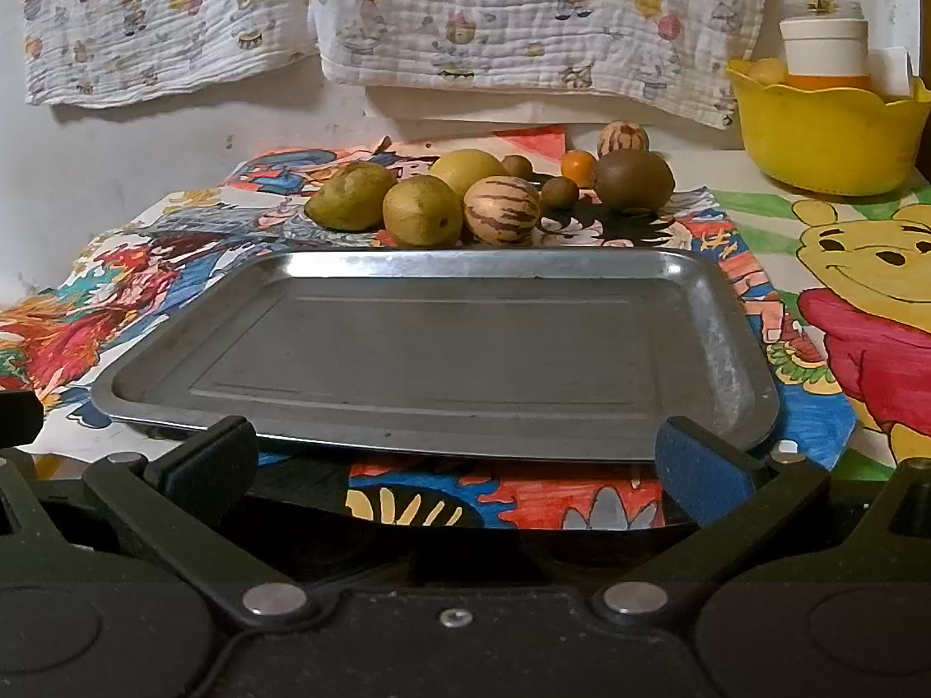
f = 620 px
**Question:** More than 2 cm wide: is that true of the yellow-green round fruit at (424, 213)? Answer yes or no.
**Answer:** yes

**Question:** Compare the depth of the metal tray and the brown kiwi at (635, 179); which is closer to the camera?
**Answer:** the metal tray

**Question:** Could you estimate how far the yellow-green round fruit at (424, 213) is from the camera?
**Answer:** approx. 39.3 cm

